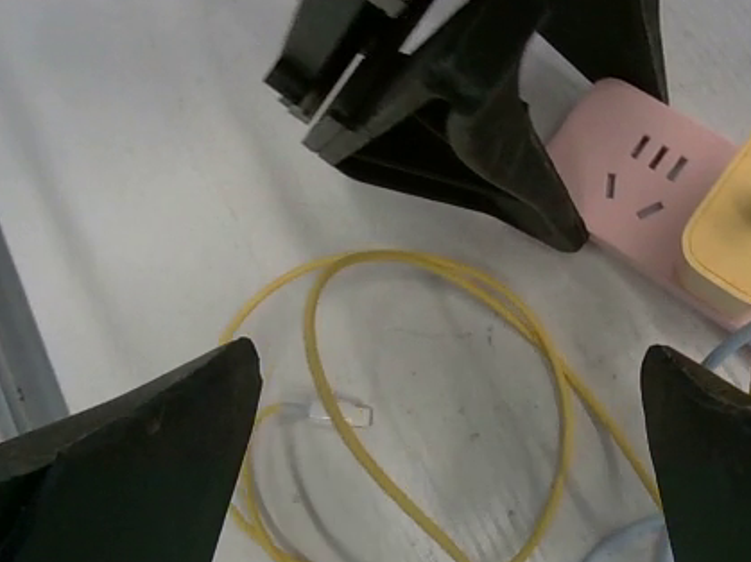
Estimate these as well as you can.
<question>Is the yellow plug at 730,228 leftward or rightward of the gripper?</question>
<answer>right</answer>
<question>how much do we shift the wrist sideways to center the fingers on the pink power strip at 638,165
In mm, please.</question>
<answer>53 mm to the right</answer>
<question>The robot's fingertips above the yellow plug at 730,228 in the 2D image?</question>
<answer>no</answer>
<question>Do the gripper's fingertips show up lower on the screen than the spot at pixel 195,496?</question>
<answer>no</answer>
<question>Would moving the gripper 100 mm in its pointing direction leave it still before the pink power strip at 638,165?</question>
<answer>no</answer>
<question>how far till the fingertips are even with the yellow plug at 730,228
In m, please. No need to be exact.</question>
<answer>0.03 m</answer>
